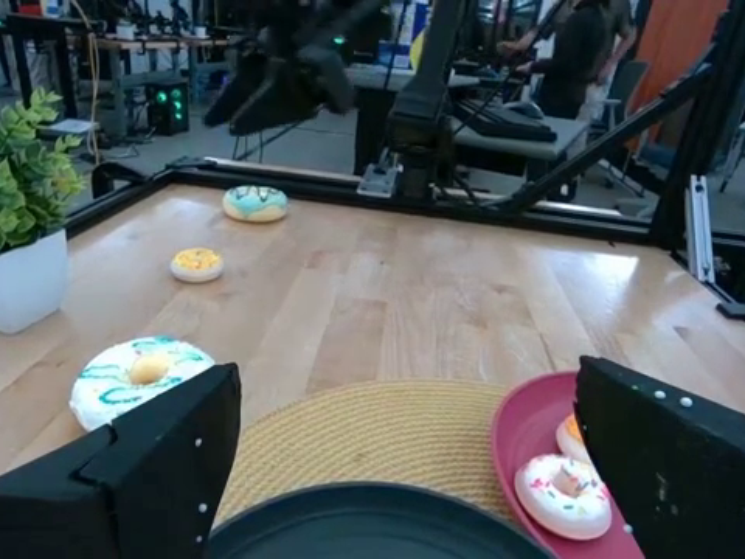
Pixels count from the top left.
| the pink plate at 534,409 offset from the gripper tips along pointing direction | 19.7 cm |
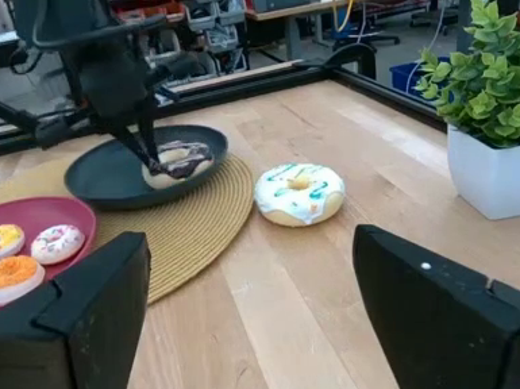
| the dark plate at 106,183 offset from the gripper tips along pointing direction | 39.2 cm |
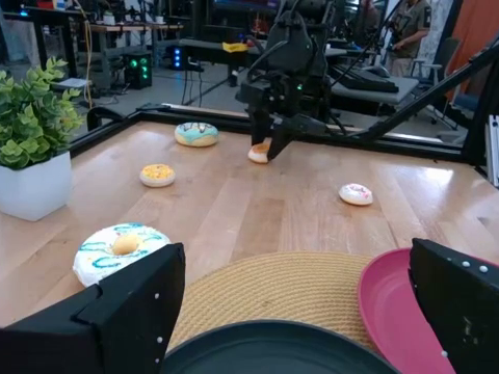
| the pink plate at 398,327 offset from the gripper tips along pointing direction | 13.3 cm |
